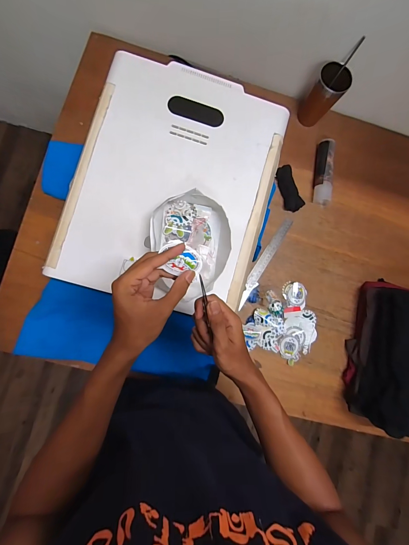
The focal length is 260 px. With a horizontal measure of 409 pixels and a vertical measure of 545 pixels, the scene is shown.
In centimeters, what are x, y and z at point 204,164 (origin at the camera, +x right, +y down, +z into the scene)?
(0.0, -22.8, 55.5)

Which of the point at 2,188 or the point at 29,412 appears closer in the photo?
the point at 29,412

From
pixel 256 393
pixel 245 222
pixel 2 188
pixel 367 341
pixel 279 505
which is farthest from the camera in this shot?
pixel 2 188

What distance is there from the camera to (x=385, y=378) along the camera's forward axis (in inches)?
25.01

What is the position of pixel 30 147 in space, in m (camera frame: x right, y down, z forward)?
(-0.983, -0.706, 1.483)

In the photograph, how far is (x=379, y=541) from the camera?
4.951ft

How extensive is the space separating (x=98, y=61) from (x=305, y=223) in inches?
28.14

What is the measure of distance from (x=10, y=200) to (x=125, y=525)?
5.738ft

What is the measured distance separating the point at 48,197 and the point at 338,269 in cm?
80.9

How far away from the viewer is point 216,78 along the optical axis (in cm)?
58.3

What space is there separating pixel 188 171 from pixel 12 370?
1442mm

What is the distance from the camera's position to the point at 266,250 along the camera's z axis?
73.4 centimetres

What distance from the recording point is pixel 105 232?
532 millimetres

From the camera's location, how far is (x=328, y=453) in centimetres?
149.0

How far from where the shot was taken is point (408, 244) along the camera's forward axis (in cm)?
79.3

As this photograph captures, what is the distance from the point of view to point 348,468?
149.2 centimetres

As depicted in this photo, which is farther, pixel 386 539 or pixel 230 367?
pixel 386 539

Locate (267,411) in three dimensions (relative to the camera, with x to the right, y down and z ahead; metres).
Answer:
(0.092, 0.203, 0.384)

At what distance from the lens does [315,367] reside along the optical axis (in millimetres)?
732

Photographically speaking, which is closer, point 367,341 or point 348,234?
point 367,341

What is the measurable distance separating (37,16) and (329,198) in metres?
1.021

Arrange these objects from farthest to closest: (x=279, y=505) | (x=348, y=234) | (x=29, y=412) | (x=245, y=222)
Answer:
(x=29, y=412) → (x=348, y=234) → (x=245, y=222) → (x=279, y=505)

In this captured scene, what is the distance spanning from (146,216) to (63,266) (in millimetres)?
192
